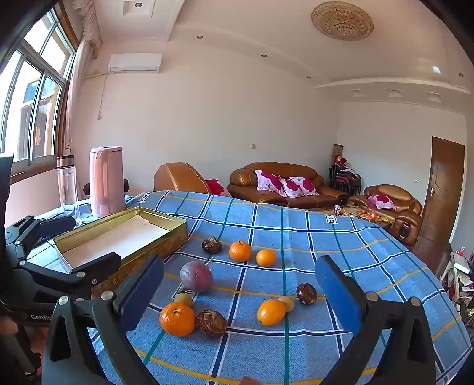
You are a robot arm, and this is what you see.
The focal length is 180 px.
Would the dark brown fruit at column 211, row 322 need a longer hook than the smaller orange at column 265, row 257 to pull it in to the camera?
no
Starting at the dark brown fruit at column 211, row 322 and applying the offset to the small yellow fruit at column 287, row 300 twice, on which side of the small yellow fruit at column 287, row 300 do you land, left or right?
right
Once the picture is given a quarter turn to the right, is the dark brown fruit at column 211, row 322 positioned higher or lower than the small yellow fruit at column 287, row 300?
higher
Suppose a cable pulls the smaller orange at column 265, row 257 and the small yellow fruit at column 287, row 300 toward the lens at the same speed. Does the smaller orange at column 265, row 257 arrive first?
no
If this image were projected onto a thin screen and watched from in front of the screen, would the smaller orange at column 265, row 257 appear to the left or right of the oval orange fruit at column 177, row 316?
right
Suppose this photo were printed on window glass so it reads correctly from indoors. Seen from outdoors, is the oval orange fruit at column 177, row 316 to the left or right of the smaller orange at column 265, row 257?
right
